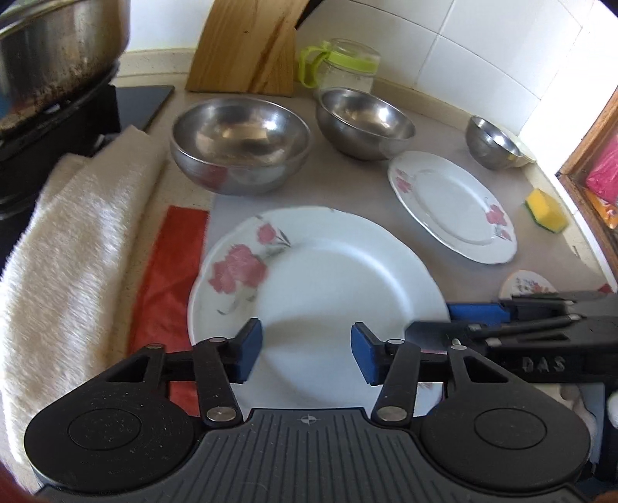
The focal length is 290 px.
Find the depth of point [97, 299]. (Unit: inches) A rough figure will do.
6 inches.
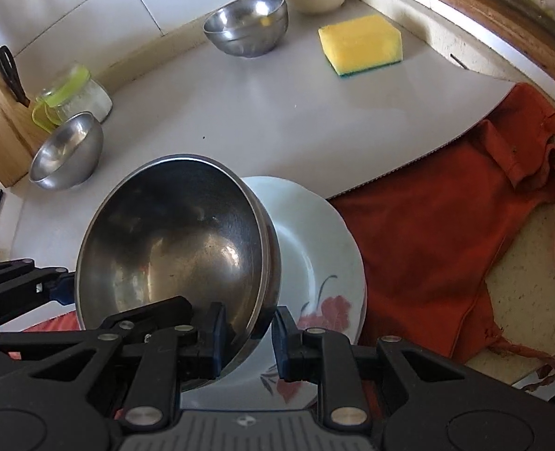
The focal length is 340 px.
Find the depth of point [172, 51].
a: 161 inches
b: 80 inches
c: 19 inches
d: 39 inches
c
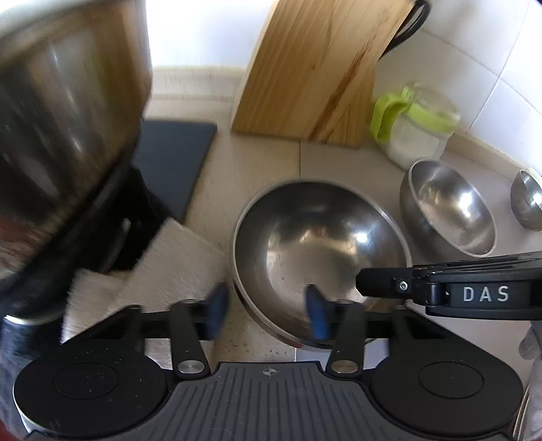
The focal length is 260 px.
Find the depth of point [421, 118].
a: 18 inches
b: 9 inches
b
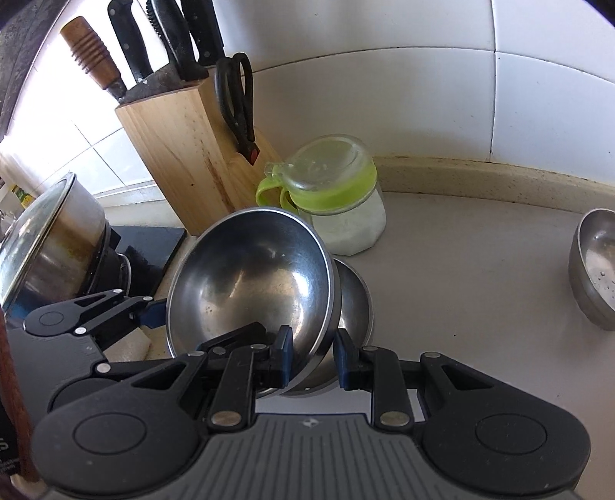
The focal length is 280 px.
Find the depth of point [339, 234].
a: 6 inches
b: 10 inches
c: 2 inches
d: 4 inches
b
